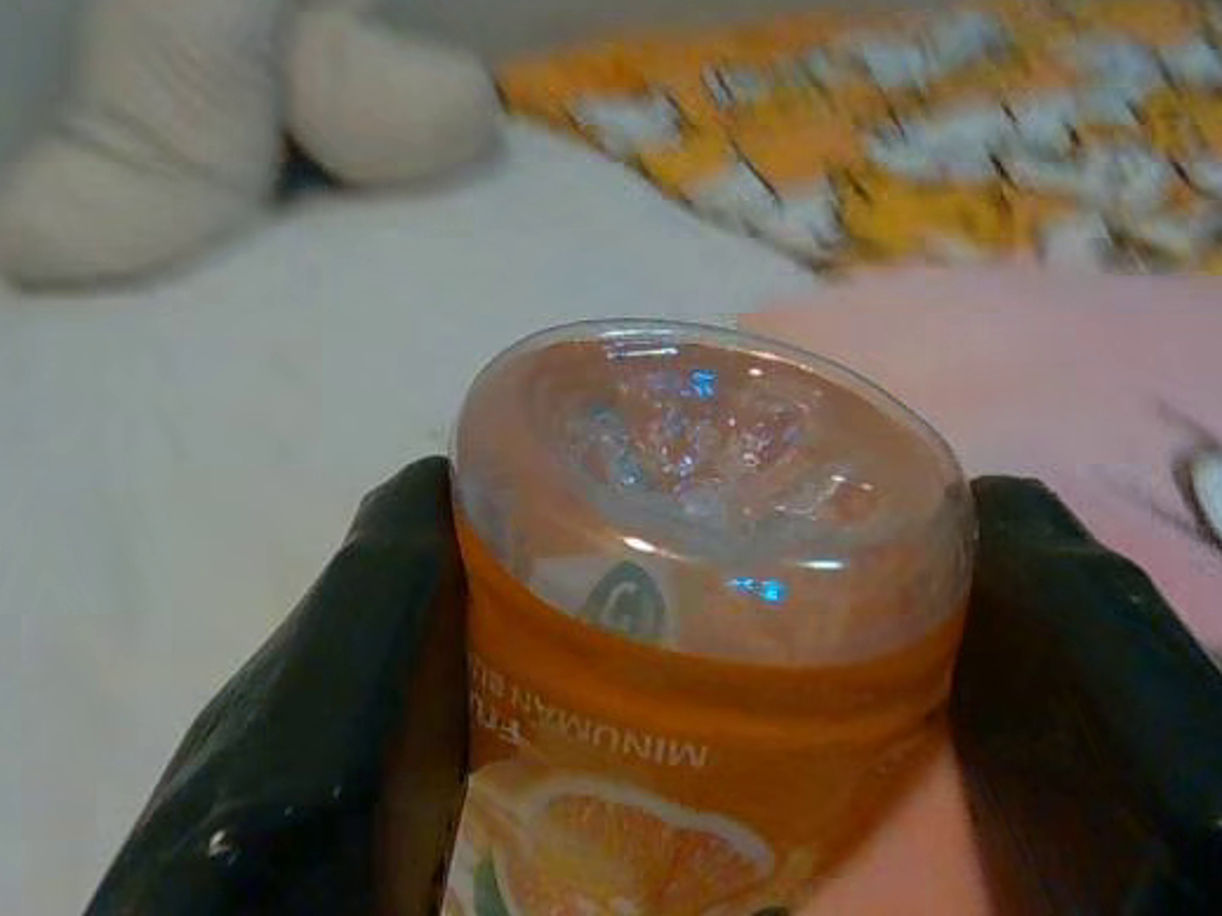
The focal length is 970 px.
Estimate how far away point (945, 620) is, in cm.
7.7
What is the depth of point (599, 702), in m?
0.071
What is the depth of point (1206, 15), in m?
1.028
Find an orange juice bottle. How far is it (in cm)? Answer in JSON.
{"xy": [693, 641], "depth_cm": 6.9}
